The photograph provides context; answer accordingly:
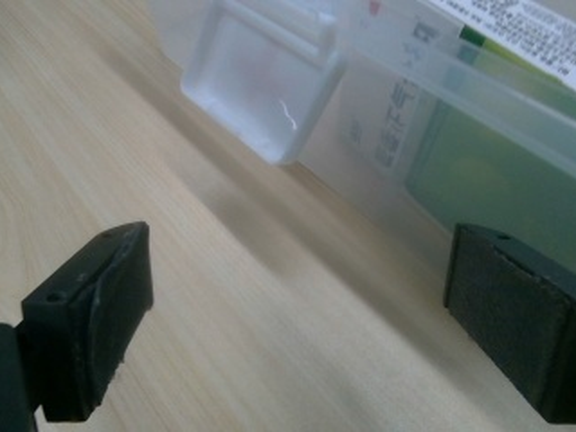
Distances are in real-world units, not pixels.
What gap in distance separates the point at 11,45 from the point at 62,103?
0.283ft

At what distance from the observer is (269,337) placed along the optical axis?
17.2 centimetres

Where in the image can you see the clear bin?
[458,116]

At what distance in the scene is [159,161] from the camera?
8.78 inches

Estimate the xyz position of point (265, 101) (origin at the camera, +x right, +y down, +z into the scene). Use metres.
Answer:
(-0.009, -0.045, 0.153)

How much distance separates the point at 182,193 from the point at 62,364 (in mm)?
154

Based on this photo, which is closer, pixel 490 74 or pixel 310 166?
pixel 490 74

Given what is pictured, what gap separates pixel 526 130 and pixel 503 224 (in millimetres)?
38

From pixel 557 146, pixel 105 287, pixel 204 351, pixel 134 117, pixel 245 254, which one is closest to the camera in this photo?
pixel 105 287

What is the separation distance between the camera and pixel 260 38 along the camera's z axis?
5.83 inches

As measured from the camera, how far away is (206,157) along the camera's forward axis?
225 millimetres

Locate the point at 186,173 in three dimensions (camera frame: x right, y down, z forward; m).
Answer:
(-0.058, -0.024, 0.219)

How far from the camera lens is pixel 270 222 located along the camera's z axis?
0.20 meters

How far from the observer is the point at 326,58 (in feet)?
0.44

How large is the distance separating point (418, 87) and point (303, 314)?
0.345ft

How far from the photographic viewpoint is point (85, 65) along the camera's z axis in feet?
0.88

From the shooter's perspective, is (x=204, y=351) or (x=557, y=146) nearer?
(x=557, y=146)

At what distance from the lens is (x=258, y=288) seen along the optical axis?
0.604ft
